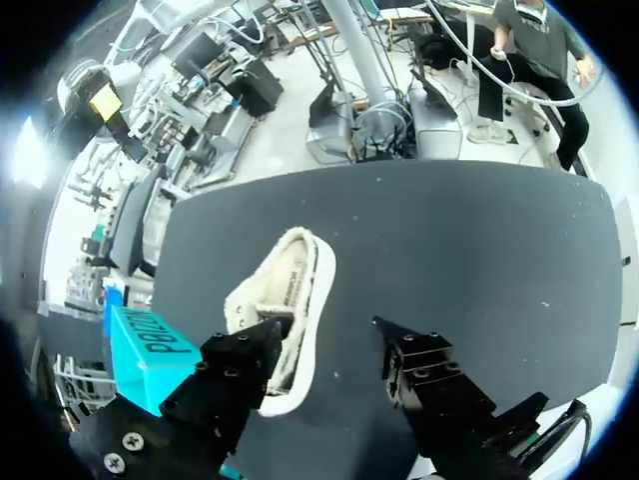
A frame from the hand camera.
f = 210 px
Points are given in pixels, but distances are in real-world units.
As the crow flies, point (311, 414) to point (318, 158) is 44.9 inches.
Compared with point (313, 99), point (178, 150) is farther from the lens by 27.3 inches.
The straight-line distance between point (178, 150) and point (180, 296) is 120.1 inches.
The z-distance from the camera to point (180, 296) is 16.9 inches.
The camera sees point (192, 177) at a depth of 80.0 inches.
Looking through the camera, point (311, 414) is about 9.3 inches away.
